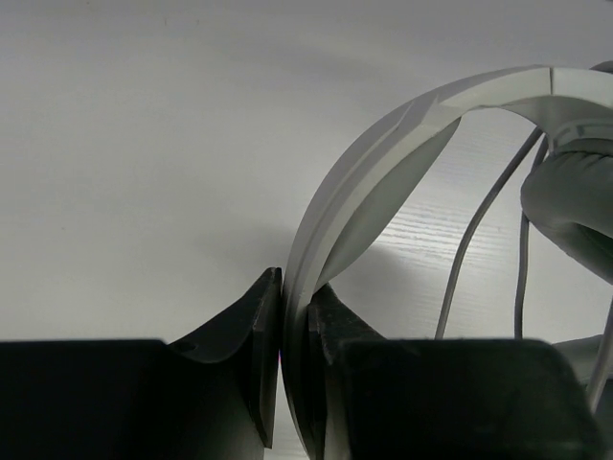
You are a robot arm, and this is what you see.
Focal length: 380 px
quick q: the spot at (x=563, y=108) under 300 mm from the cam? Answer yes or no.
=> yes
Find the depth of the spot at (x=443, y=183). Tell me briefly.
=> About 361 mm.
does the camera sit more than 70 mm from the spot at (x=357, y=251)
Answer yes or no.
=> yes
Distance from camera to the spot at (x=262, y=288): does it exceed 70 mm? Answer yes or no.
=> yes
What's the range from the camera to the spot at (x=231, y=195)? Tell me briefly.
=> About 341 mm.
